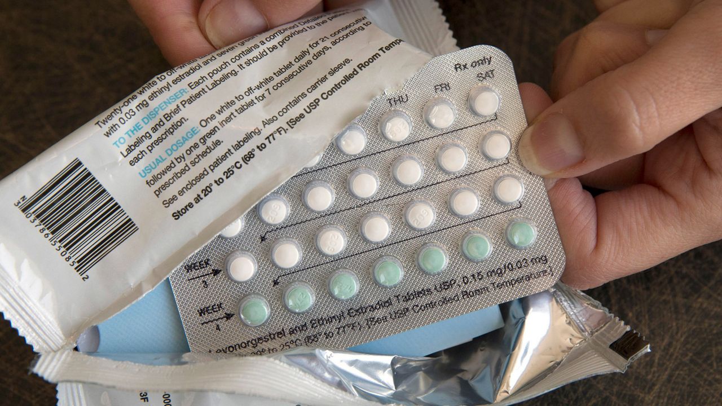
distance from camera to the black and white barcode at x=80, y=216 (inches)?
5.6 inches

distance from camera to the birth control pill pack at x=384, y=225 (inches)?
6.1 inches

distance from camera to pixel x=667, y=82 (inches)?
5.3 inches

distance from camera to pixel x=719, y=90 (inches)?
5.4 inches

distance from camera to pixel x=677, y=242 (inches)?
6.6 inches

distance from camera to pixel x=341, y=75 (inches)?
5.8 inches

